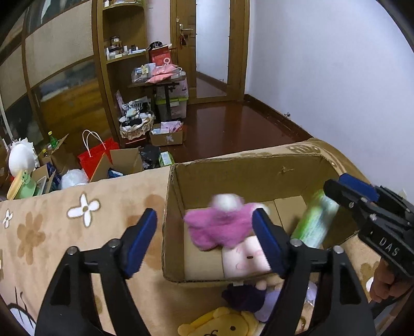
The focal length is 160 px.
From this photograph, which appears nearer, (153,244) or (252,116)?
(153,244)

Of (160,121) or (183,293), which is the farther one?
(160,121)

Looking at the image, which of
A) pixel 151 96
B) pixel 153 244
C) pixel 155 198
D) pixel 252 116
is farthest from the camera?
pixel 252 116

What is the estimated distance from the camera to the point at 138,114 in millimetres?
1058

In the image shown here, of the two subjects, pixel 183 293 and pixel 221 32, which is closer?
pixel 183 293

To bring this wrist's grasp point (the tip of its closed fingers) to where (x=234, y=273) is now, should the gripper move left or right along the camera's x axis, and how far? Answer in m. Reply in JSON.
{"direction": "right", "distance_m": 0.036}

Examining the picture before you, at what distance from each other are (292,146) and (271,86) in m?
1.427

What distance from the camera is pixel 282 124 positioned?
58.48 inches

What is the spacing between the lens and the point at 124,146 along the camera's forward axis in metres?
1.072

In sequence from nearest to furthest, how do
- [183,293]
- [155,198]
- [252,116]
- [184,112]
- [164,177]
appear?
[183,293], [155,198], [164,177], [184,112], [252,116]

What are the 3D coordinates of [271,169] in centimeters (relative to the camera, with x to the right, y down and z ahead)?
(9.9, 0.1, 22.5)

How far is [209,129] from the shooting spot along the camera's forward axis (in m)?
1.408

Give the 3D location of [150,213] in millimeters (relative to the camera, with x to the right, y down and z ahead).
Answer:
(-36, 30, 100)

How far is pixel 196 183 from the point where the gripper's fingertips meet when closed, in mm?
101

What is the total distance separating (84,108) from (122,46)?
57.6cm

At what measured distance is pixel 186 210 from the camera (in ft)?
0.900

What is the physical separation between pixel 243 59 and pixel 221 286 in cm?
210.6

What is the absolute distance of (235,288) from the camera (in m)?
0.144

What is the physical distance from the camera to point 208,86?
179.9 centimetres

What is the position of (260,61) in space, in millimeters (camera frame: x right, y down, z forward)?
(647, -1252, 1475)

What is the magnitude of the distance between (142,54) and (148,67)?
0.542ft

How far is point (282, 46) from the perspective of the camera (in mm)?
1087

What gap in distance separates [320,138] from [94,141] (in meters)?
1.865

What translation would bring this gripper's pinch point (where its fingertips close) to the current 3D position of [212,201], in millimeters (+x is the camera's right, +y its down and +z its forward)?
(13, 20, 135)

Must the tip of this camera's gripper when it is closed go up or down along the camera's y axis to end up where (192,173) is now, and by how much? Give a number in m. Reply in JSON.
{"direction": "up", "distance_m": 0.028}

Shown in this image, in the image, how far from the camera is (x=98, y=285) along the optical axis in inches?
6.31

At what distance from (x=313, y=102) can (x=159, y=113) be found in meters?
1.366
